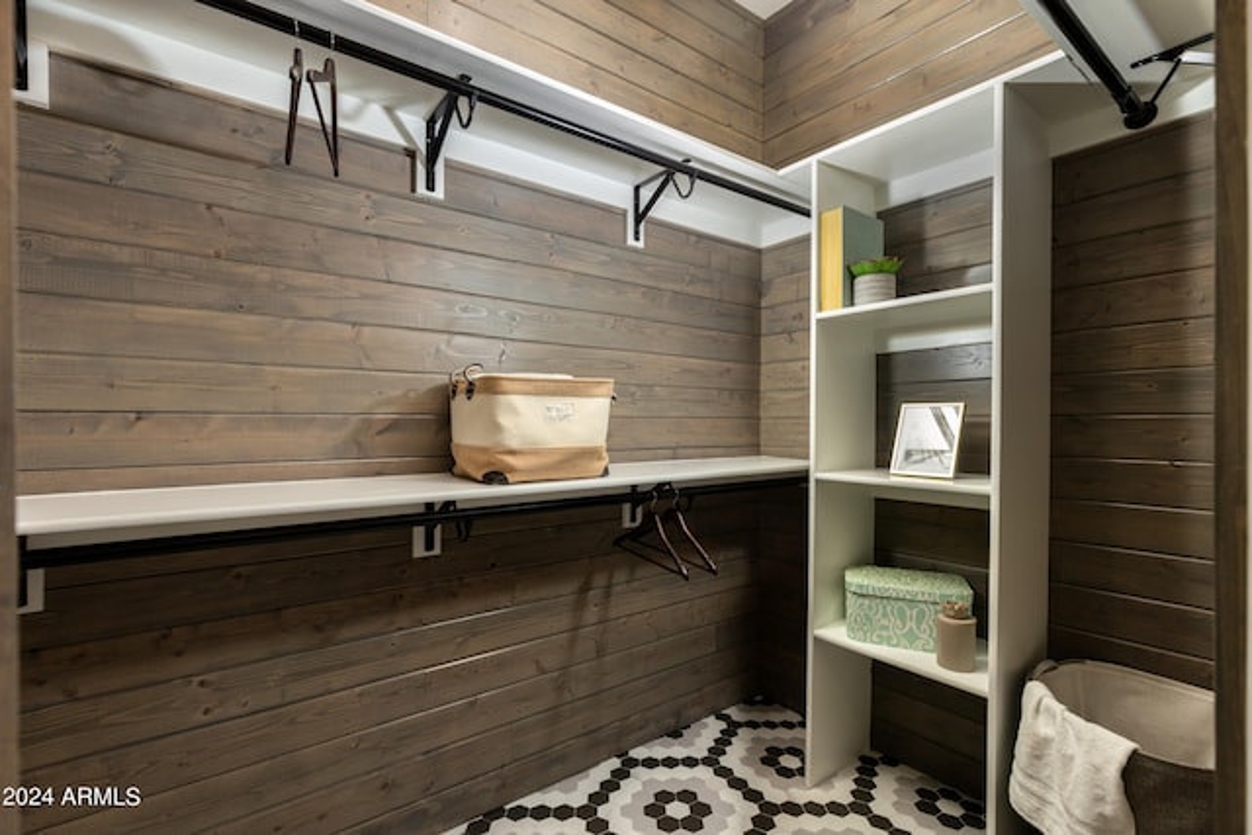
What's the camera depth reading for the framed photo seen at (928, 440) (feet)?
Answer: 6.1 ft
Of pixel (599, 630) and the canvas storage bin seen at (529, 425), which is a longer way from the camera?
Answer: Pixel (599, 630)
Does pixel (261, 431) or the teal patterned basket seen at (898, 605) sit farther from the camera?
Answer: The teal patterned basket seen at (898, 605)
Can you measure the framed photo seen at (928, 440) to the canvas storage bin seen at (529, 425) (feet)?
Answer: 3.3 ft
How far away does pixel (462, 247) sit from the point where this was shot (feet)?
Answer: 6.1 ft
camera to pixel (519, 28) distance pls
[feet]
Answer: 6.5 ft
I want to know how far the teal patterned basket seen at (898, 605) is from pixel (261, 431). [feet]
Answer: 5.2 ft
